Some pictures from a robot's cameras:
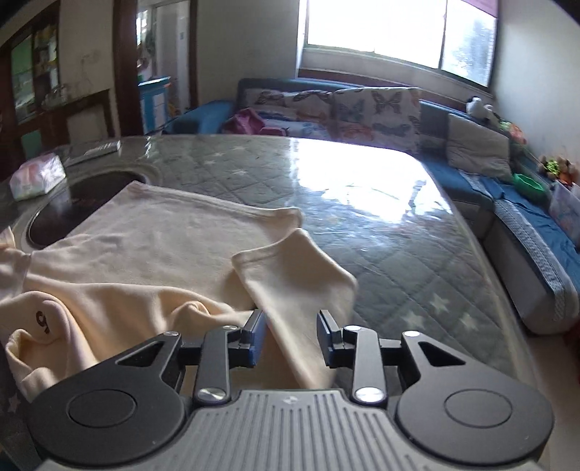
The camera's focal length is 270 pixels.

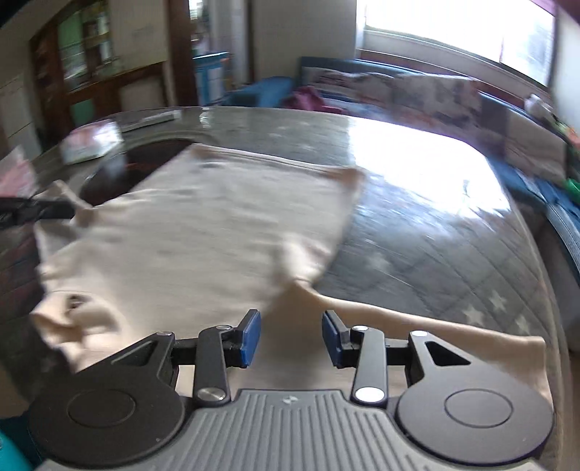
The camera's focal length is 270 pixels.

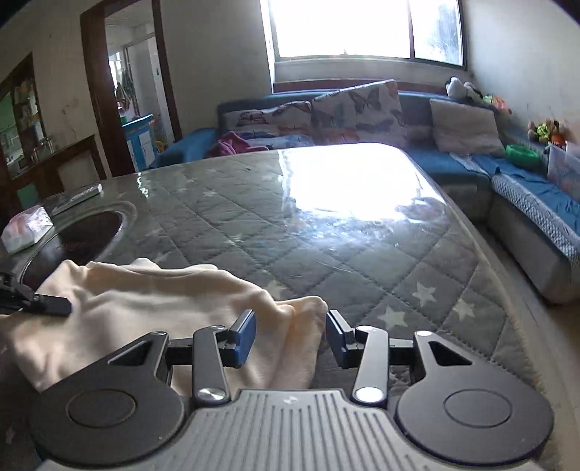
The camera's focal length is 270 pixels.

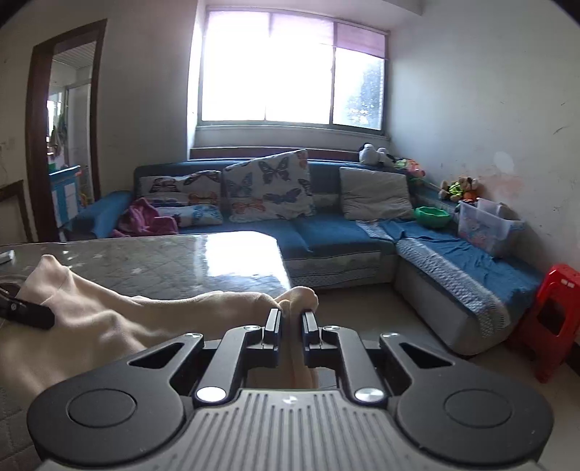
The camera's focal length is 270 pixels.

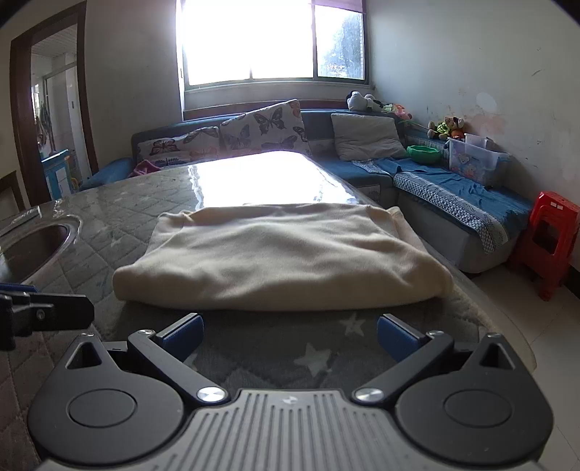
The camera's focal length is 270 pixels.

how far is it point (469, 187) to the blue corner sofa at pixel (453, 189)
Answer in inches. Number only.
6.2
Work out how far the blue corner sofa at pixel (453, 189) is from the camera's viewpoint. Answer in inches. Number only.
51.3
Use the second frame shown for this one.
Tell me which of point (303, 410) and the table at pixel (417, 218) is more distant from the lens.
table at pixel (417, 218)
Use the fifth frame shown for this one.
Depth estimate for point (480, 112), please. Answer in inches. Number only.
55.0
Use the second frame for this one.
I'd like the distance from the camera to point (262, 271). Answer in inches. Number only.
8.6
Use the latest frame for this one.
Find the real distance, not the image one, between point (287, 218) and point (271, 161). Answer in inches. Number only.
13.6
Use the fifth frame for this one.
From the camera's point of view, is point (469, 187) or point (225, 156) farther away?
point (225, 156)
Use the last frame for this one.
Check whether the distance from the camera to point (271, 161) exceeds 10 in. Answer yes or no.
yes
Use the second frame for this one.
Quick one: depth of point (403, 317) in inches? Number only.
6.2
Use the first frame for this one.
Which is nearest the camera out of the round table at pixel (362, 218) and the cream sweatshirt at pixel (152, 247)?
cream sweatshirt
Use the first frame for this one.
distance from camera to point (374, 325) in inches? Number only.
8.5
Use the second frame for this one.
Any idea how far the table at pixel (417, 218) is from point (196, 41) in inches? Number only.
145.6
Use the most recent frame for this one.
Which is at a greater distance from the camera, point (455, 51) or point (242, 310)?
point (455, 51)
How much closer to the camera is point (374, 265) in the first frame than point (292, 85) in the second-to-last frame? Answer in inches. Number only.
82.6
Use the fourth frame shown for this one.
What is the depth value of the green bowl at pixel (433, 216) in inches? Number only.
64.1
